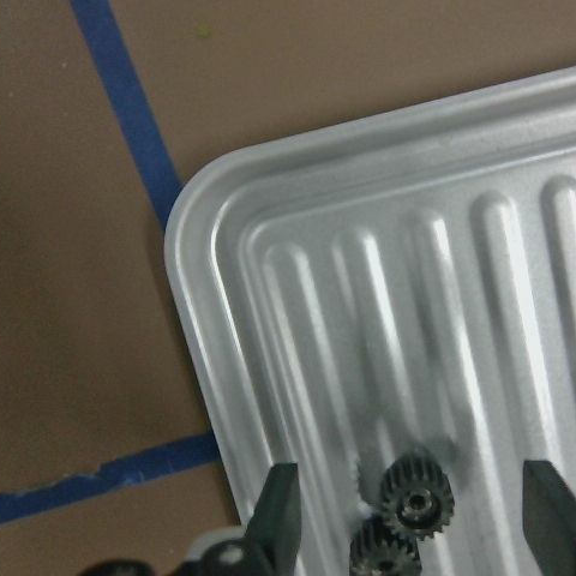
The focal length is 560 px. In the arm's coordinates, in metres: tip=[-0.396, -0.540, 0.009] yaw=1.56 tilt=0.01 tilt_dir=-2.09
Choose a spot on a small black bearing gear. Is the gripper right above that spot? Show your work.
Small black bearing gear: at (418, 498)
Going straight down, the gripper lands at: (409, 488)
Error right in the picture ~ 0.002 m
Error up in the picture ~ -0.005 m
Picture right, in the arm's axes = (cos(yaw), sin(yaw)) = (cos(1.56), sin(1.56)) = (0.011, 1.000)
Picture up, in the arm's axes = (-sin(yaw), cos(yaw)) = (-1.000, 0.011)
Move = error right * picture right + error up * picture up = 0.002 * (0.011, 1.000) + (-0.005) * (-1.000, 0.011) = (0.005, 0.002) m
Goal = tip + move = (-0.396, -0.540) + (0.005, 0.002) = (-0.391, -0.538) m
Length of the move = sqrt(0.005**2 + 0.002**2) = 0.005 m
Lined up (within 0.02 m)? 0.005 < 0.02, so yes
